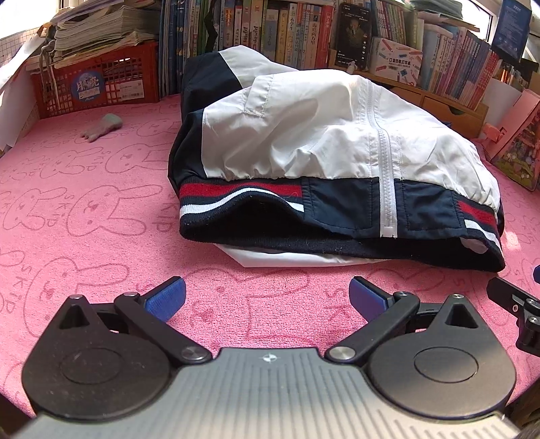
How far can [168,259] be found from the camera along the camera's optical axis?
0.577 ft

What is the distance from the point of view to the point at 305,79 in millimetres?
214

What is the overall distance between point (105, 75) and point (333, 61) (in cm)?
48.1

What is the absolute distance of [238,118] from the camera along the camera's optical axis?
0.617 ft

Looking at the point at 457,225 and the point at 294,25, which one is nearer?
the point at 457,225

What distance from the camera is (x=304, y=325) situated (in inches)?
5.87

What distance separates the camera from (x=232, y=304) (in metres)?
0.16

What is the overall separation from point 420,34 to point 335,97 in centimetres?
46.8

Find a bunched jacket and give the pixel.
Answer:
(321, 152)

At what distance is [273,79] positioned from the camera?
8.21 inches

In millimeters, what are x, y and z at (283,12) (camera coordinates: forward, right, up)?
(383, 28, 419)

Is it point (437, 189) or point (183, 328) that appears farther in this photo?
point (437, 189)

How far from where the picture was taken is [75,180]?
23.7 cm

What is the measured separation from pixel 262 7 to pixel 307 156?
41.2 cm

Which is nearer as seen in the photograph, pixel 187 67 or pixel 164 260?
pixel 164 260

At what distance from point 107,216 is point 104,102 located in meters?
0.39

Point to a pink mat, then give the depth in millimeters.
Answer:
[101,257], 168 millimeters

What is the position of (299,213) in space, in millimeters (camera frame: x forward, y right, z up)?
(182, 21, 4)

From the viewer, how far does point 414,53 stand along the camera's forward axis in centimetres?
39.4
